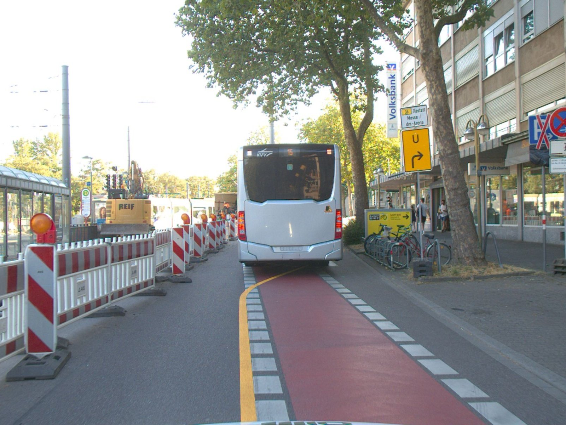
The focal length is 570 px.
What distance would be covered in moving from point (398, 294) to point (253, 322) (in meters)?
3.70

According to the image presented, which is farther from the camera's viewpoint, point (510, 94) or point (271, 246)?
point (510, 94)

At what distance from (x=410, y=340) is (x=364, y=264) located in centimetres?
1013

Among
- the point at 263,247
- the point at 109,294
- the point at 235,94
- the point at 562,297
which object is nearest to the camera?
the point at 109,294

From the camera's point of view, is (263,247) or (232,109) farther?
(232,109)

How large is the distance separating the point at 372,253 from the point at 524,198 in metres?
7.31

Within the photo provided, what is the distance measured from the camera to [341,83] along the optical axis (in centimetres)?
2489

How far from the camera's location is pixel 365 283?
12.4 metres

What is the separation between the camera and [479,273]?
487 inches

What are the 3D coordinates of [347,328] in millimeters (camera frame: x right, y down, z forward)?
(849, 1454, 7552)

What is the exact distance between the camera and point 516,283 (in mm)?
11603

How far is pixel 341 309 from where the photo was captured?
9111 millimetres

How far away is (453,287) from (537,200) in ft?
41.8

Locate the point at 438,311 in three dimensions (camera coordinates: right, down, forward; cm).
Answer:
(240, 145, 889)

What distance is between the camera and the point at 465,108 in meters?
28.6

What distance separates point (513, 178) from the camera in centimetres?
2421

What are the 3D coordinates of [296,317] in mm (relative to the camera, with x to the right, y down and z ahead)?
(205, 1461, 8356)

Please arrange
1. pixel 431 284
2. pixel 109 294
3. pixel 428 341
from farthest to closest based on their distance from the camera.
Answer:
pixel 431 284
pixel 109 294
pixel 428 341

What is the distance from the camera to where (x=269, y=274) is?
14.1 m

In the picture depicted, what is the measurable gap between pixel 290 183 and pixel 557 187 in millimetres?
12437

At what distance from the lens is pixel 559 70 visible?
64.7ft

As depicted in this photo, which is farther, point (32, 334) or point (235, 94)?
point (235, 94)

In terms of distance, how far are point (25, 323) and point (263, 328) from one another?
2.98 m
